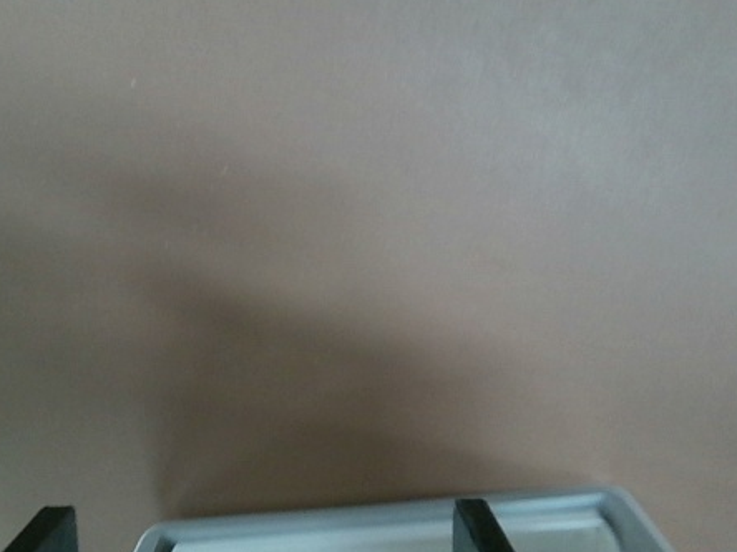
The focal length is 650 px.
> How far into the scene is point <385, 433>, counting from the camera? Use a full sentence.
Point <385, 433> lies at roughly 37.5cm from the camera.
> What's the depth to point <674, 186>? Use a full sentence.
The distance from the camera to point <674, 186> comes out to 34.1cm.
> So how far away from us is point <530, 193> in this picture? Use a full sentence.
From where the picture was taken, point <530, 193> is about 33.9cm away.
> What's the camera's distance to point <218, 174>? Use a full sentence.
The range from the camera to point <218, 174> is 33.2cm.
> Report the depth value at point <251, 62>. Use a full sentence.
From the lens, point <251, 62> is about 31.7cm away.
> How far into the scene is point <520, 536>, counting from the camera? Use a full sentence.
Point <520, 536> has a depth from the camera of 36.8cm.
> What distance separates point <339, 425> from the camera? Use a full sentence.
Measured from the camera, point <339, 425> is 37.3cm away.
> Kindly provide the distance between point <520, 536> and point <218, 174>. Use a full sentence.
The distance of point <520, 536> from point <218, 174> is about 26.0cm.
